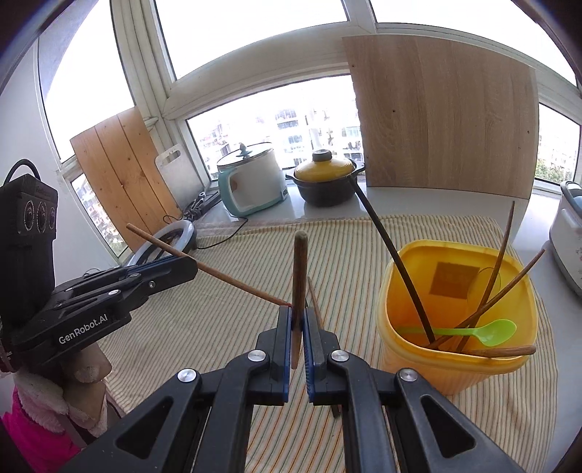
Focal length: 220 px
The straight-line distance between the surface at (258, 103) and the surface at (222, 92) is 0.124 m.
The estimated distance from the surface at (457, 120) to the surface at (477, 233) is 0.296 m.
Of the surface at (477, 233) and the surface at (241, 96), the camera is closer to the surface at (477, 233).
